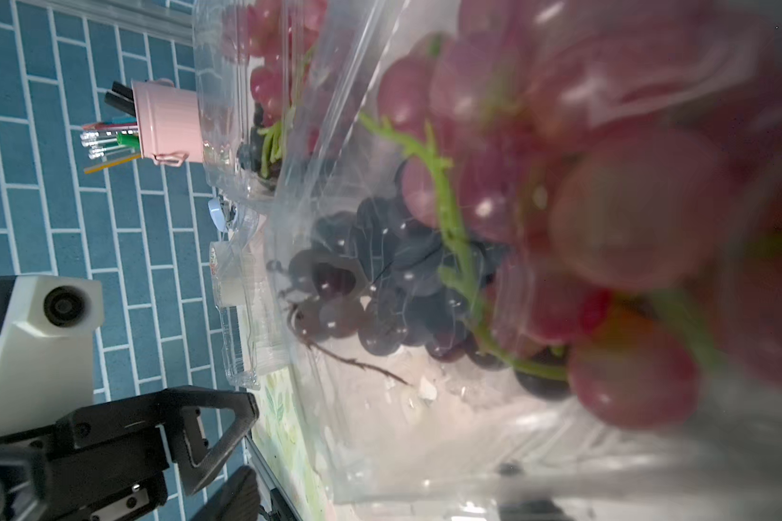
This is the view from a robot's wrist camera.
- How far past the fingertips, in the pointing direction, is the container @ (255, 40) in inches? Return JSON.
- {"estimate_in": 6.1}
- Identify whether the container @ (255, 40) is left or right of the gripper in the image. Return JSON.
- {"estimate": "left"}
